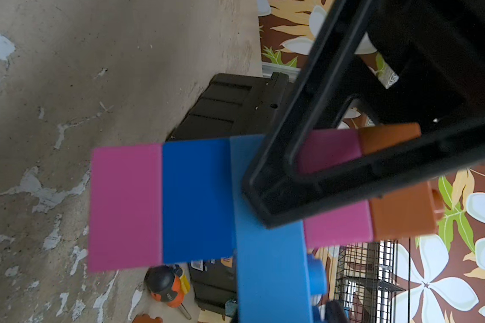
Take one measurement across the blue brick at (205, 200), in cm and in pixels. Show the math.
True size ≈ 1.9 cm
Edge pixels: (163, 203), (232, 199)
Size in the image = √((232 − 163)² + (203 − 199)²) = 69 px
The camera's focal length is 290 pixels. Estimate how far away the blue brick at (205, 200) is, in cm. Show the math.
Depth = focal length × true size / size in the image = 290 × 1.9 / 69 = 8.0 cm
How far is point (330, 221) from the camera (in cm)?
8.0
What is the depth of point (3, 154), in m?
0.16
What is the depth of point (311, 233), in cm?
8.0
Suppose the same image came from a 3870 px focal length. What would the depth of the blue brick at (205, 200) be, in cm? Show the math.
Depth = focal length × true size / size in the image = 3870 × 1.9 / 69 = 106.6 cm
